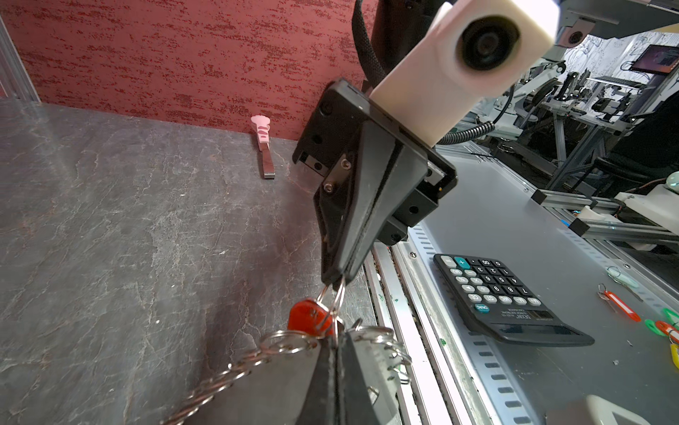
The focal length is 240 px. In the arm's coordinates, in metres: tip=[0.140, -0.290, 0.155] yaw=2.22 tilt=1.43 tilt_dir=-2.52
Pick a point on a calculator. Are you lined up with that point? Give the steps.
Calculator: pixel (500, 309)
Where the gripper would land if lowered straight down: (334, 349)
Offset right in the image: about 0.220 m
Offset up in the image: about 0.120 m
Image right, in the arm's axes = (cos(yaw), sin(yaw)) = (cos(2.22), sin(2.22)) = (-0.605, 0.797)
Image up, in the arm's axes = (-sin(yaw), cos(yaw)) = (-0.797, -0.605)
Move = offset right * image right + offset up * image up = 0.220 * (-0.605, 0.797) + 0.120 * (-0.797, -0.605) = (-0.229, 0.103) m
Target = tip + move = (0.140, -0.290) + (-0.229, 0.103) = (-0.089, -0.187) m
Length of the move = sqrt((-0.229)^2 + 0.103^2) = 0.251 m
Lined up (within 0.02 m)? 0.251 >= 0.02, so no
